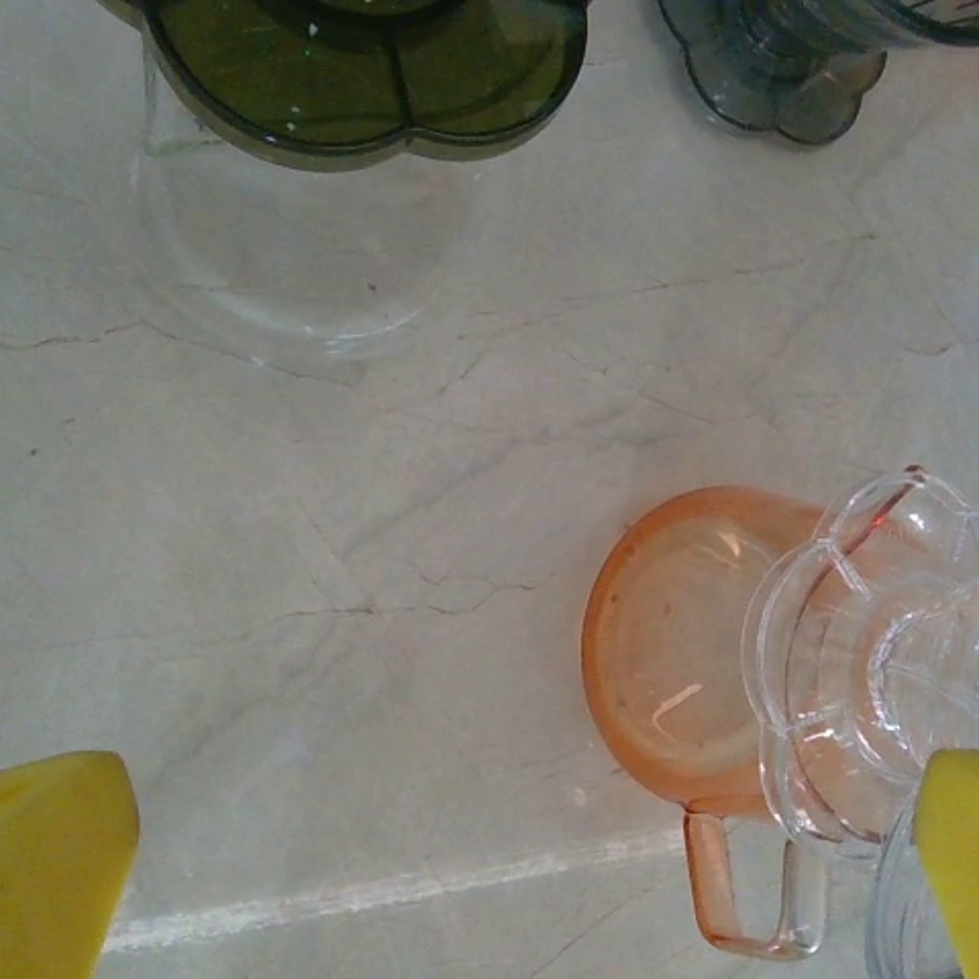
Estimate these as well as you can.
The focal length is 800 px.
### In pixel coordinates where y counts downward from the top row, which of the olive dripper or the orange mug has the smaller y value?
The olive dripper.

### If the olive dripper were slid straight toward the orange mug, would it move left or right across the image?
Right.

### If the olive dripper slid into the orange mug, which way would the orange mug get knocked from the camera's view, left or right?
Right.

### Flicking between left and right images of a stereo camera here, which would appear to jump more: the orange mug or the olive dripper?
The olive dripper.

